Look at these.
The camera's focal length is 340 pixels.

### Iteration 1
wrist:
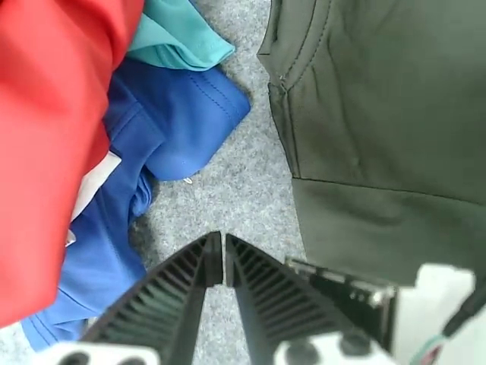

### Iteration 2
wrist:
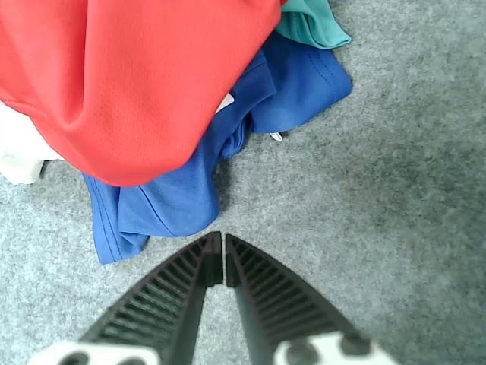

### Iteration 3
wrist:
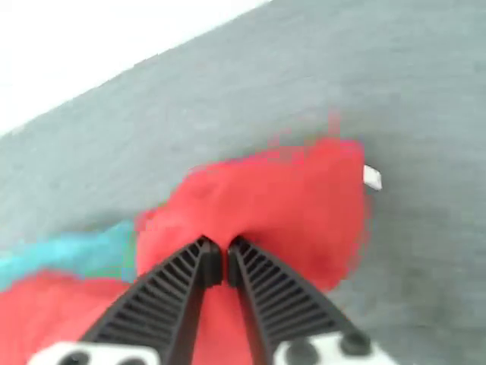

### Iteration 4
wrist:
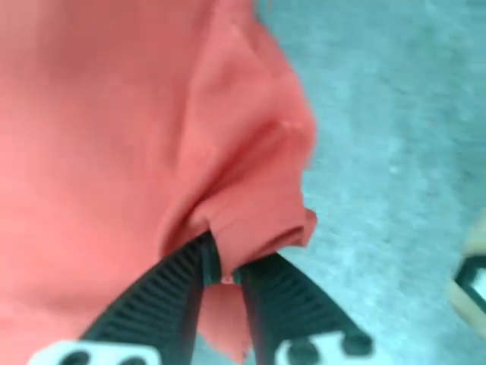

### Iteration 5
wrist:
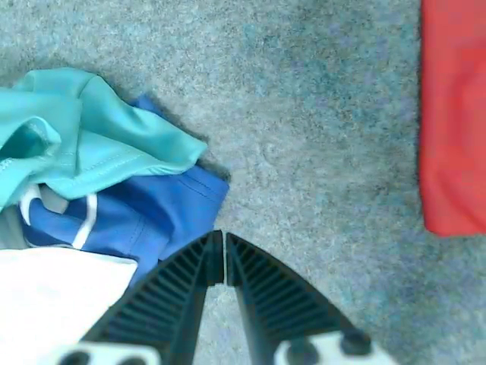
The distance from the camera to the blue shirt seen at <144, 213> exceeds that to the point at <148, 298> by 14 cm.
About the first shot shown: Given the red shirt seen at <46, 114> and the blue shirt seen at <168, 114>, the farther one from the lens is the blue shirt.
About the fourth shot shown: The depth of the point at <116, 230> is 15 cm.
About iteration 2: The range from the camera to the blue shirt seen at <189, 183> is 23 cm.
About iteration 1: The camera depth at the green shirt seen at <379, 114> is 20 cm.
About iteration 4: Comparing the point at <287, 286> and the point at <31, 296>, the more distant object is the point at <31, 296>.
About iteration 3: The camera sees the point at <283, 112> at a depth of 33 cm.
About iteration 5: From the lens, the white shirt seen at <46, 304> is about 22 cm away.
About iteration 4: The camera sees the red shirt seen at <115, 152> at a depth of 14 cm.
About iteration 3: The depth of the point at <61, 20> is 34 cm.
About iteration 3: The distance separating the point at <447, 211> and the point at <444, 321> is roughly 8 cm.
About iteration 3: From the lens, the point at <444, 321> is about 24 cm away.
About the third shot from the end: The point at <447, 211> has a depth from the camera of 27 cm.
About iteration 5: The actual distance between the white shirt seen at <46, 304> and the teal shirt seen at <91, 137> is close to 11 cm.
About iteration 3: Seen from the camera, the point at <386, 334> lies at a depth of 25 cm.
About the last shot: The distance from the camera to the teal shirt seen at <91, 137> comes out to 22 cm.
